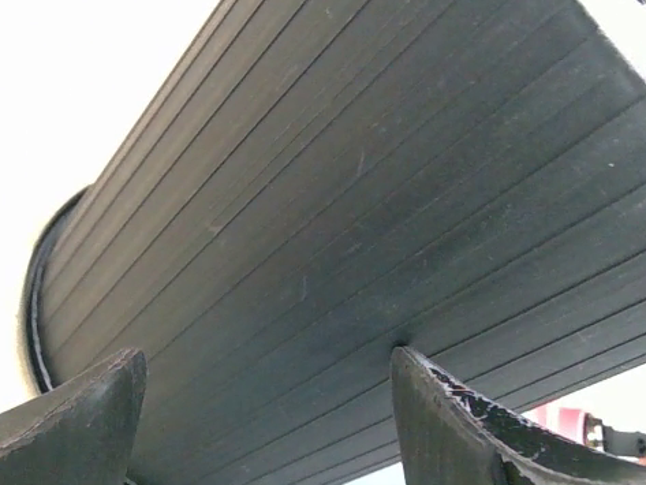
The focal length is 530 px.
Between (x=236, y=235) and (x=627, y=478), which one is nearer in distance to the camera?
(x=627, y=478)

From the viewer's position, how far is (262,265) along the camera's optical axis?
0.155 metres

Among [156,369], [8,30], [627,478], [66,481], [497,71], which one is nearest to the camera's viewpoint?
[627,478]

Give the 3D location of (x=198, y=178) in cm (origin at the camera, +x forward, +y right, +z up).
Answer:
(15.9, -3.7, 1.9)

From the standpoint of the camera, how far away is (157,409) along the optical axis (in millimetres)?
199

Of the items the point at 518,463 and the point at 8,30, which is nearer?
the point at 518,463

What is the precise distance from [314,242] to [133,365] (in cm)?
5.7

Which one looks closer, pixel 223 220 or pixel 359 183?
pixel 359 183

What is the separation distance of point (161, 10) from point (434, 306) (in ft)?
1.164

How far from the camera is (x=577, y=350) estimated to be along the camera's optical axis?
0.479 feet

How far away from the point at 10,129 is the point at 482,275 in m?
0.277

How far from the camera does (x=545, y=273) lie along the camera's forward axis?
134 millimetres

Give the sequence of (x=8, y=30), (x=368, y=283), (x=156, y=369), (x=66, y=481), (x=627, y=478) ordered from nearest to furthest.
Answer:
1. (x=627, y=478)
2. (x=66, y=481)
3. (x=368, y=283)
4. (x=156, y=369)
5. (x=8, y=30)

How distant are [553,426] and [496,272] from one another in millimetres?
928

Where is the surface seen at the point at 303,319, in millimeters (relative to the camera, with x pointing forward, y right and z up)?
(158, -6, -23)

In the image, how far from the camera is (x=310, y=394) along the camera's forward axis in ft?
0.563

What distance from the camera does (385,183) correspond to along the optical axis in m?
0.135

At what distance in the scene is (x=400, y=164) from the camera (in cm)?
13.2

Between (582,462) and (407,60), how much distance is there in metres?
0.089

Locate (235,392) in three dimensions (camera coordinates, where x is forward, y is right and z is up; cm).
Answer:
(18.0, -3.0, -5.2)

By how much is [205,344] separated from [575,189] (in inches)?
4.69

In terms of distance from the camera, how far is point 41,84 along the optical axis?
0.313m

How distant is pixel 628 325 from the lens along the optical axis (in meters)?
0.140
